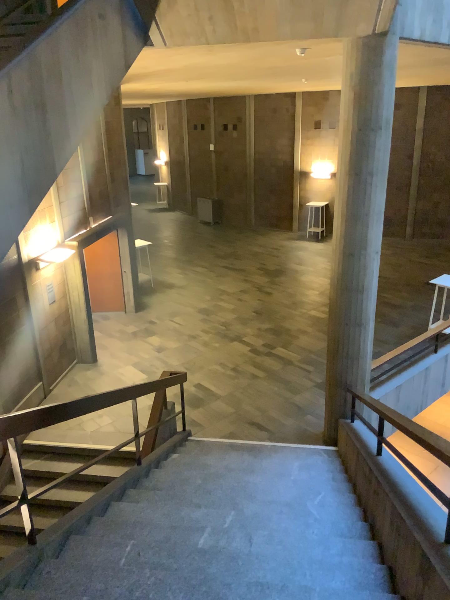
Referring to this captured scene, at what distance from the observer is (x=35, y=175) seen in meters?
2.98

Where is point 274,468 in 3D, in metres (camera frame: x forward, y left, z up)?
(4.83, -0.49, -1.70)

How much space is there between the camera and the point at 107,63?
13.9 ft

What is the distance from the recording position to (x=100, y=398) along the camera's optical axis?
3342mm

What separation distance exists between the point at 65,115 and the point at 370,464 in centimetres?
332

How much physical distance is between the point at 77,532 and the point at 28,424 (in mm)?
1044

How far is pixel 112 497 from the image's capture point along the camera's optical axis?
3.81m

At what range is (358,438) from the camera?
4.23m

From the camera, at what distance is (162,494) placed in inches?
156

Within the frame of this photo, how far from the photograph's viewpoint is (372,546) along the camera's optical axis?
3.14 meters

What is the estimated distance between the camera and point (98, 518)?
11.2 ft

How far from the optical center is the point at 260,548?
305cm

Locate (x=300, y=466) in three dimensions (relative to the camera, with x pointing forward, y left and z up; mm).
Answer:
(4926, -754, -1716)

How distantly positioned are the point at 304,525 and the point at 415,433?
1.19 meters

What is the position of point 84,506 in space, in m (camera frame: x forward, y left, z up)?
(3.41, 0.96, -1.46)

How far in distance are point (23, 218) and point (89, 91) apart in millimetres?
1470

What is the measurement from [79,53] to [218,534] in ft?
11.4
